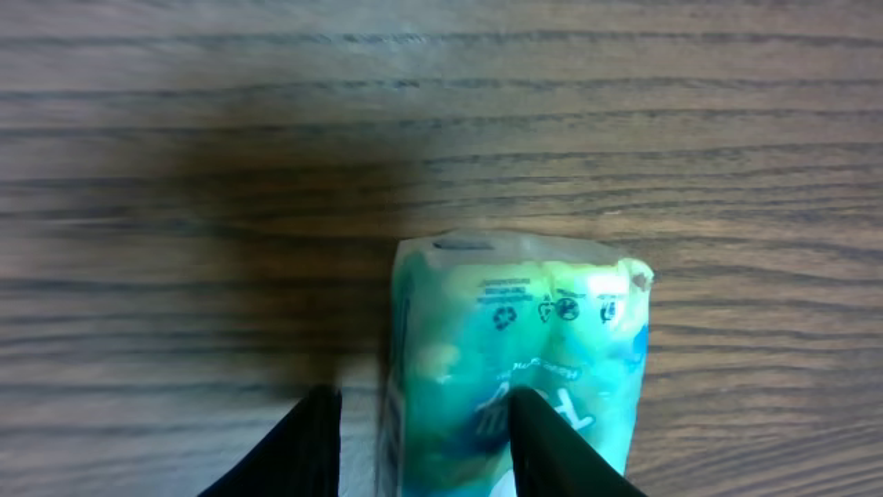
fingertip line-up move for the teal packet near 522,305: 1.5 centimetres to the right, then 2.9 centimetres up
